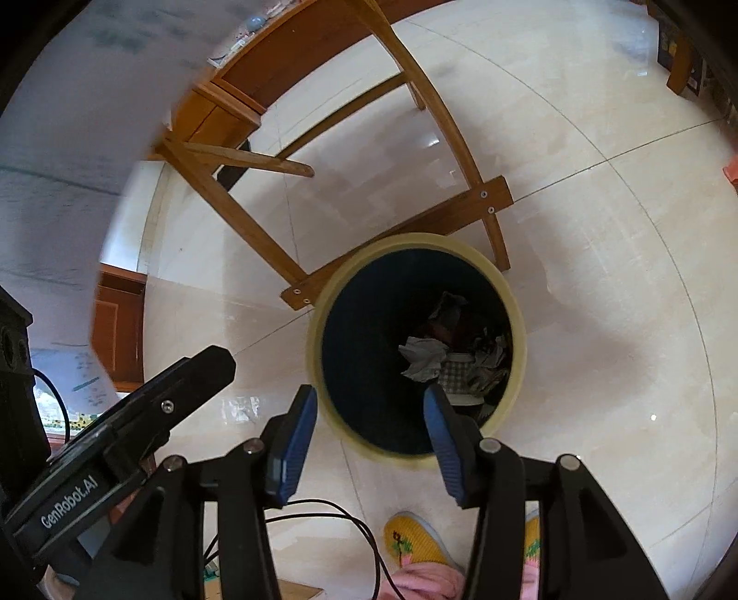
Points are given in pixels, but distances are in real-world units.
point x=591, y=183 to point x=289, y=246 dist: 0.758 meters
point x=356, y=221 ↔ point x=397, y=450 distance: 0.525 meters
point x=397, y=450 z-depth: 0.270 meters
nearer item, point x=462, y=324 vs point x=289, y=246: Point x=462, y=324
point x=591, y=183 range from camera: 0.375 meters
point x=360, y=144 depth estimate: 0.683 meters
